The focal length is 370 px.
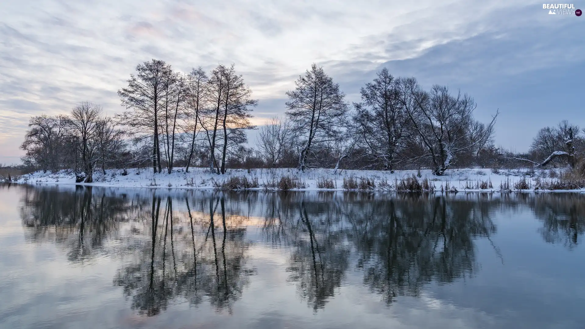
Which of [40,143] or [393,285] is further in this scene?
[40,143]

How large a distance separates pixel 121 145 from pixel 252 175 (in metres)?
14.0

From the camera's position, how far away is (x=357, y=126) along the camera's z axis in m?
33.7

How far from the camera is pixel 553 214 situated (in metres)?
12.0

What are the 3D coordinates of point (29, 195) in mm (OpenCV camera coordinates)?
(-14639, 1706, 20828)

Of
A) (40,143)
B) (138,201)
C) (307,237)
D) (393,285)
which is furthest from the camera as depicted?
(40,143)

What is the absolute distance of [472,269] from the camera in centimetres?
556

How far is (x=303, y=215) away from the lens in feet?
39.1

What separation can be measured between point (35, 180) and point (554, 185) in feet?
168

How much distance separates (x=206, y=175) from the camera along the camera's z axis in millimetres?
34469

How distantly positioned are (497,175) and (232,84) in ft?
76.5

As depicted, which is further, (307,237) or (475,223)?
(475,223)

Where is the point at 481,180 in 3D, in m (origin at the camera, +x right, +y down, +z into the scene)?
(13.43, 1.16, 26.61)

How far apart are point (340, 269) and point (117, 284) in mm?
3031

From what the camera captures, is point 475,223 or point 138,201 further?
point 138,201

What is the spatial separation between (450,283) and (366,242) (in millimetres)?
2608

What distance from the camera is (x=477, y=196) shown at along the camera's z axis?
19.7 meters

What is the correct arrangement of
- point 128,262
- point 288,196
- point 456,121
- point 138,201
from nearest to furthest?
1. point 128,262
2. point 138,201
3. point 288,196
4. point 456,121

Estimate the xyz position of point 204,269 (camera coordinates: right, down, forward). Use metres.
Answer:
(-1.29, 1.53, 5.45)

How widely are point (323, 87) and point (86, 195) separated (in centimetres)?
2067

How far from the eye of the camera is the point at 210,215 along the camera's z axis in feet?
39.1

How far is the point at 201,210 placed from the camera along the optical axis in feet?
44.0

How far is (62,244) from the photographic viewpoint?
725 centimetres
